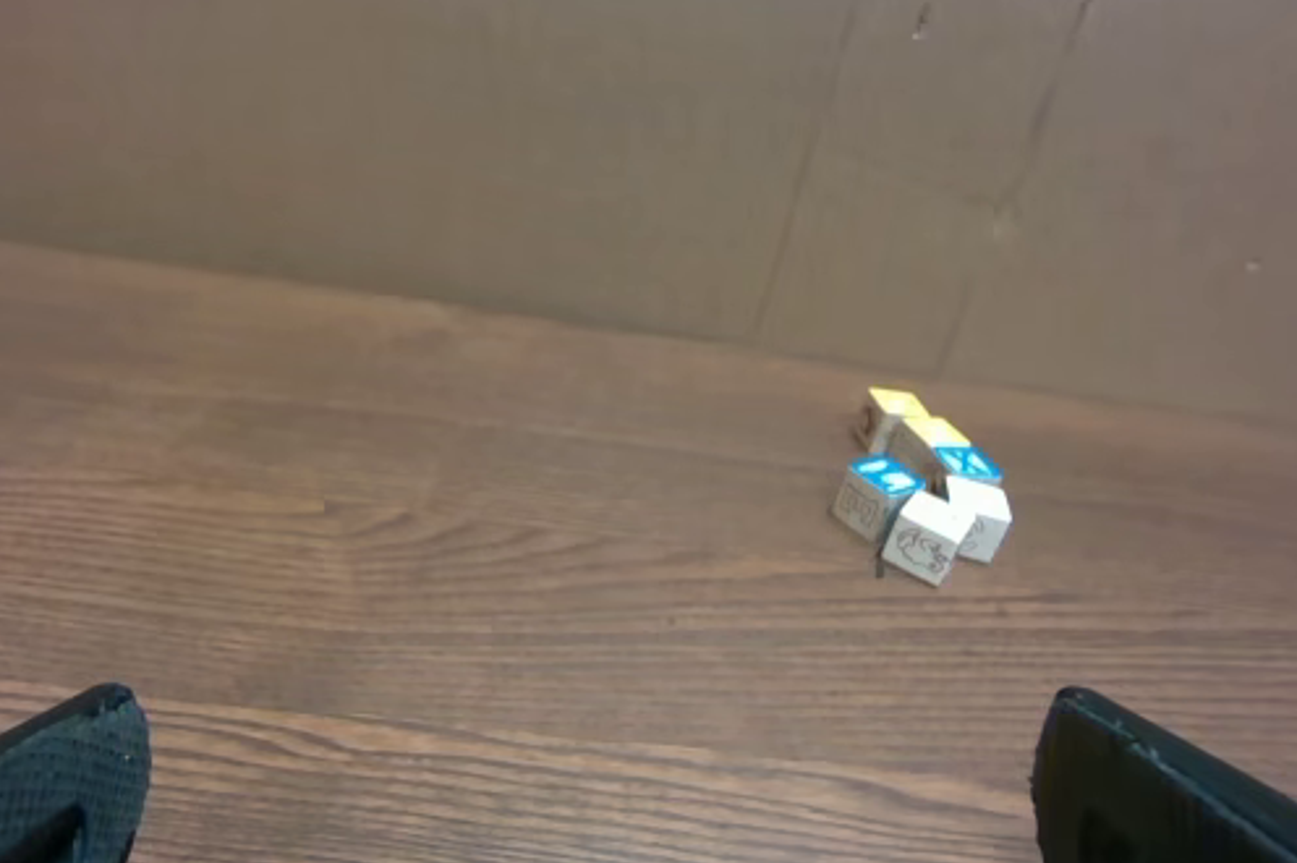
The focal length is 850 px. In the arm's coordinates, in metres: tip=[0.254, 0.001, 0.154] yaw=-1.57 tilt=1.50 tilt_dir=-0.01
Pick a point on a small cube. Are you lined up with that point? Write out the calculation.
Small cube: pixel (932, 524)
Spot straight below the gripper: below the picture
Offset right in the picture ≈ 0.193 m
Offset up in the picture ≈ 0.263 m
Picture right, in the arm's axes = (cos(yaw), sin(yaw)) = (cos(-1.57), sin(-1.57)) = (0.001, -1.000)
Picture up, in the arm's axes = (-sin(yaw), cos(yaw)) = (1.000, 0.001)
Move = offset right × picture right + offset up × picture up = 0.193 × (0.001, -1.000) + 0.263 × (1.000, 0.001) = (0.263, -0.193) m
New position = tip + move = (0.254, 0.001) + (0.263, -0.193) = (0.517, -0.192) m
Length of the move = √(0.263² + (-0.193)²) = 0.326 m
Lined up (within 0.02 m)? 0.326 ≥ 0.02, so no
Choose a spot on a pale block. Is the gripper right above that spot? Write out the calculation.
Pale block: pixel (974, 495)
Spot straight below the gripper: below the picture
Offset right in the picture ≈ 0.225 m
Offset up in the picture ≈ 0.291 m
Picture right, in the arm's axes = (cos(yaw), sin(yaw)) = (cos(-1.57), sin(-1.57)) = (0.001, -1.000)
Picture up, in the arm's axes = (-sin(yaw), cos(yaw)) = (1.000, 0.001)
Move = offset right × picture right + offset up × picture up = 0.225 × (0.001, -1.000) + 0.291 × (1.000, 0.001) = (0.291, -0.225) m
New position = tip + move = (0.254, 0.001) + (0.291, -0.225) = (0.545, -0.224) m
Length of the move = √(0.291² + (-0.225)²) = 0.368 m
Lined up (within 0.02 m)? 0.368 ≥ 0.02, so no
